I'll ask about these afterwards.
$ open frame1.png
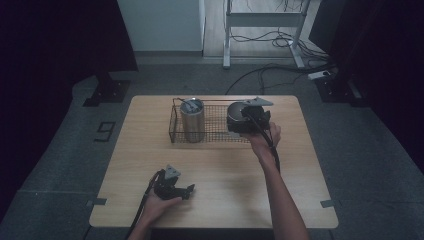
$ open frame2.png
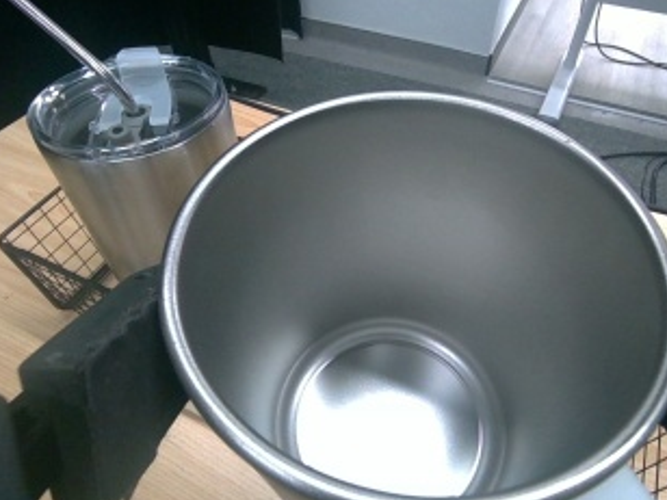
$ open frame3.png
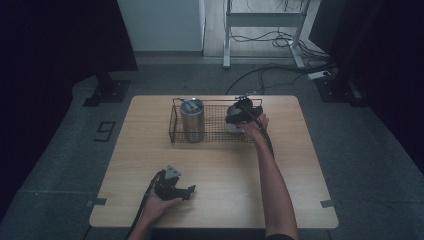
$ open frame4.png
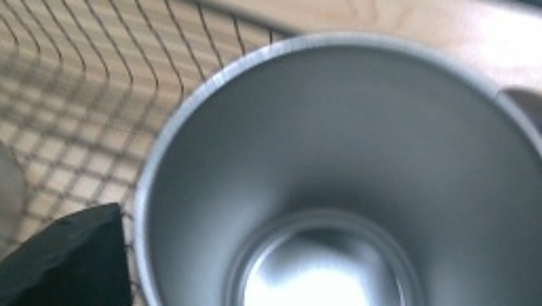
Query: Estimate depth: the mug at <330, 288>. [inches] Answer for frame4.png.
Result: The distance between the lens and the mug at <330, 288> is 5.3 in.
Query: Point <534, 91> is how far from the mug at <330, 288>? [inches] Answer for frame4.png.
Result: Between the mug at <330, 288> and point <534, 91>, the distance is 6.5 in.
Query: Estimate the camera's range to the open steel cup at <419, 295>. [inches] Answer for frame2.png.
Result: The z-distance from the camera to the open steel cup at <419, 295> is 4.9 in.
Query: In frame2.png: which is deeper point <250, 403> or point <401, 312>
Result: Of point <250, 403> and point <401, 312>, the more distant from the viewpoint is point <401, 312>.
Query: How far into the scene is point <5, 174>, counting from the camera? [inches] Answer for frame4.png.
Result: The distance from the camera to point <5, 174> is 7.6 in.
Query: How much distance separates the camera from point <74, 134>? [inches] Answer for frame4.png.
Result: The distance from the camera to point <74, 134> is 8.8 in.
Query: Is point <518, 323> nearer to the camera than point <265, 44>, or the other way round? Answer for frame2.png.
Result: Measured from the camera, the closer of point <265, 44> and point <518, 323> is point <518, 323>.
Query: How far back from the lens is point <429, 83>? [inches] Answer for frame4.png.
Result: Along the camera's viewing axis, point <429, 83> is 3.9 in out.
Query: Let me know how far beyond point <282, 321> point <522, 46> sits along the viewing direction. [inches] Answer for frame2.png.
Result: Along the optical axis, point <522, 46> is offset behind point <282, 321> by 65.6 in.
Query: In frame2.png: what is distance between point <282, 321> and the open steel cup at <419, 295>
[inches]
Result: Going straight from point <282, 321> to the open steel cup at <419, 295> covers 1.5 in.
